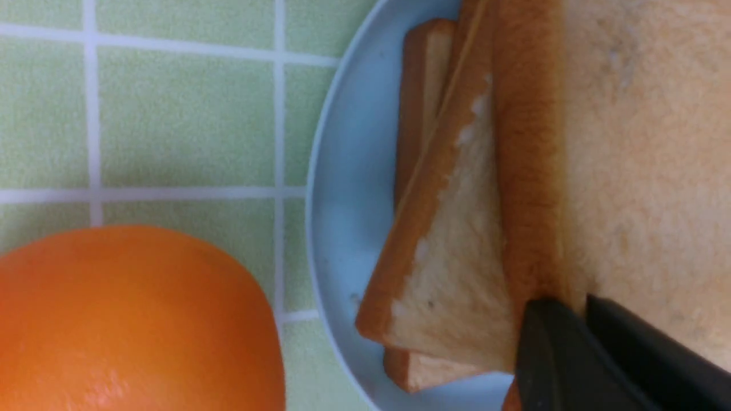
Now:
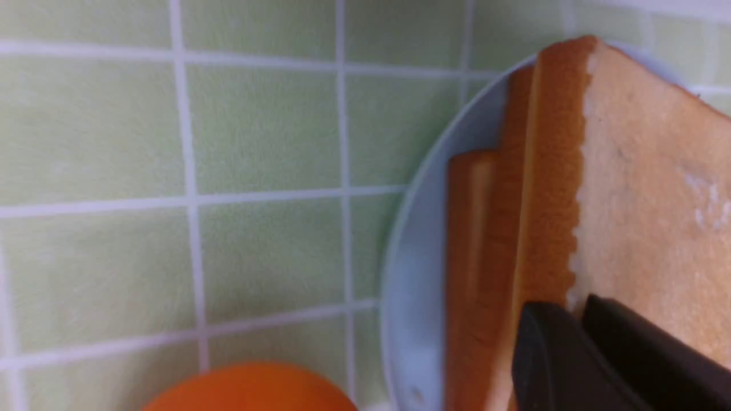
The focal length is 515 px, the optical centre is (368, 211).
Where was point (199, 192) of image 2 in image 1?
[98, 29]
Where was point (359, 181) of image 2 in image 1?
[296, 47]
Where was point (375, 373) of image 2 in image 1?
[306, 272]
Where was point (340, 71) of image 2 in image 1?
out of view
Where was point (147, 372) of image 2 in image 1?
[26, 230]
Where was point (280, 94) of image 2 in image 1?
out of view
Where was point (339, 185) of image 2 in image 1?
[272, 47]
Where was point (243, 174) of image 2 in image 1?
[152, 16]
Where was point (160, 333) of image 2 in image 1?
[44, 188]
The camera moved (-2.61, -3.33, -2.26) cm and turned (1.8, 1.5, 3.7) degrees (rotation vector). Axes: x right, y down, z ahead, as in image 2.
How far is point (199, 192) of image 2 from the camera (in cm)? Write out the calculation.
Match in image 1: (98, 29)
Lens distortion: small
Corrected for the turn = (98, 29) rotated by (-1.8, -1.5, -3.7) degrees = (73, 63)
Disparity in y = 63 - 192 = -129 px
Pixels from centre = 63 - 211 = -148 px
Depth = (focal length * move down - pixels from centre * move ahead) / disparity = (515 * (-3.33) - (-148) * (-2.26)) / (-129) = (-1714.95 - 334.48) / (-129) = -2049.43 / (-129) = 15.9 cm
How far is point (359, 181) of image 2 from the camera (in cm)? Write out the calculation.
Match in image 1: (296, 47)
Lens distortion: small
Corrected for the turn = (296, 47) rotated by (-1.8, -1.5, -3.7) degrees = (273, 69)
Disparity in y = 69 - 181 = -112 px
Pixels from centre = 69 - 211 = -142 px
Depth = (focal length * move down - pixels from centre * move ahead) / disparity = (515 * (-3.33) - (-142) * (-2.26)) / (-112) = (-1714.95 - 320.92) / (-112) = -2035.87 / (-112) = 18.2 cm
